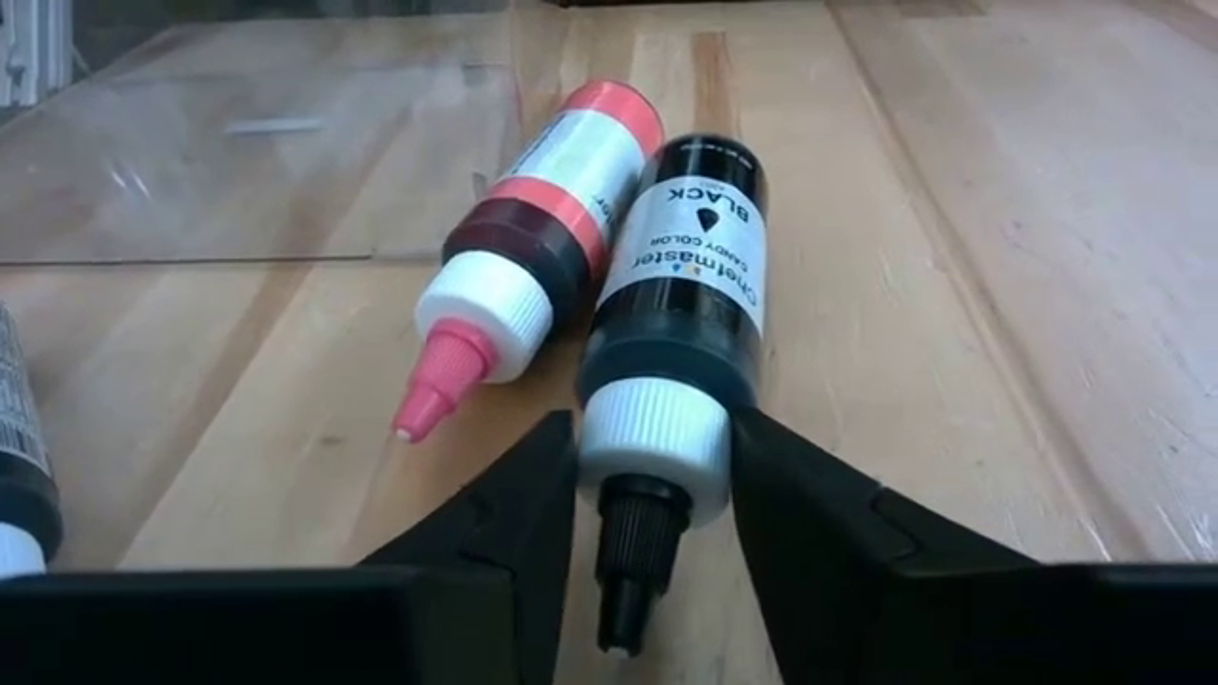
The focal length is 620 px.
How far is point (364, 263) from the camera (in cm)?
18.2
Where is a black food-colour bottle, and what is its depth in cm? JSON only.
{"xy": [678, 322], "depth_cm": 10.8}
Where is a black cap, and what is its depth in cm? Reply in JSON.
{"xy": [644, 503], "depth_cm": 9.3}
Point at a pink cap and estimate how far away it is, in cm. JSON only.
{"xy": [459, 358], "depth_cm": 12.2}
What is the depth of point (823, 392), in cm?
13.8
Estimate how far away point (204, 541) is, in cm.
12.1
